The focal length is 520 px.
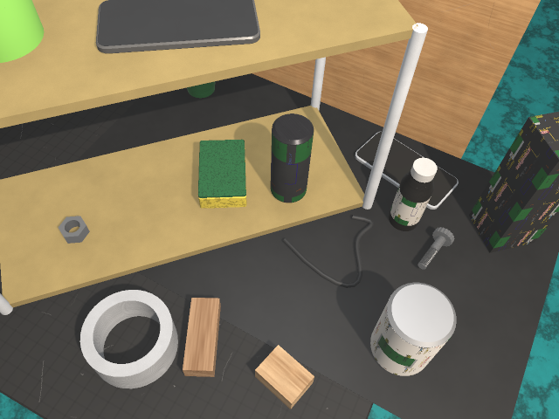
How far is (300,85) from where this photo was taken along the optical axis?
1.297m

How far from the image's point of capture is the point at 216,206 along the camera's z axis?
2.398 feet

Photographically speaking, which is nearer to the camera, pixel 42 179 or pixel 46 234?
pixel 46 234

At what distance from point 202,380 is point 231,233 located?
0.652 ft

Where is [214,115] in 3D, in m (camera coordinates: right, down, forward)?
(-0.107, -0.155, 0.851)

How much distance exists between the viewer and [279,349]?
0.608 meters

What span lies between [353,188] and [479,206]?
0.584 feet

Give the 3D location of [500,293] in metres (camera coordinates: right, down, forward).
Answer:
(0.294, 0.112, 0.686)

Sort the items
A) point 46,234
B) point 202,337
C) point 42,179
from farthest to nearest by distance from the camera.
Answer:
point 42,179 > point 46,234 > point 202,337

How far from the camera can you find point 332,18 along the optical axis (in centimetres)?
50.9

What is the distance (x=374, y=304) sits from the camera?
672 millimetres

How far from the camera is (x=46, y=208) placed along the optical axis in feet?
2.388

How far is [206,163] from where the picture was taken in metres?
0.740

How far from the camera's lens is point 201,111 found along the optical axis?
85.6 cm

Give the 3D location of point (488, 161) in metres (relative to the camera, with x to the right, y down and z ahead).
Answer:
(0.798, -0.181, 1.970)

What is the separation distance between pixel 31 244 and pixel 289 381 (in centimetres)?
39.1

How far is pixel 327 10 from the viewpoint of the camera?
516mm

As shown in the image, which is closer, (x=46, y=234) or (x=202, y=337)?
(x=202, y=337)

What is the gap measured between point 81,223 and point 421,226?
1.550 ft

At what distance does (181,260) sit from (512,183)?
43.7 centimetres

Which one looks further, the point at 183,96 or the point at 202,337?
the point at 183,96

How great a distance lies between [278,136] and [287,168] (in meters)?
0.052

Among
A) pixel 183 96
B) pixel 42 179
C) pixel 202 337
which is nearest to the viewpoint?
pixel 202 337
